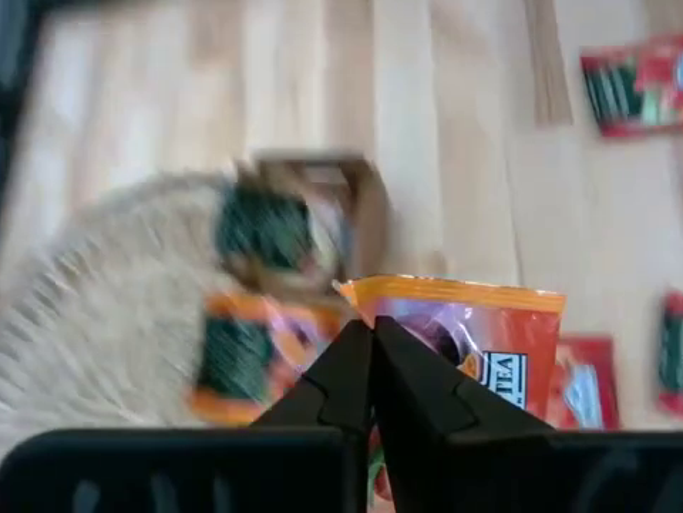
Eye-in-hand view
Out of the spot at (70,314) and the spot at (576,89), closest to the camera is the spot at (576,89).
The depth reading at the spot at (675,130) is 28.2 centimeters.
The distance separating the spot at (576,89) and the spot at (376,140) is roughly 13.6 centimeters.
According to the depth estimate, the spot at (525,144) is 30.6 centimeters from the camera.
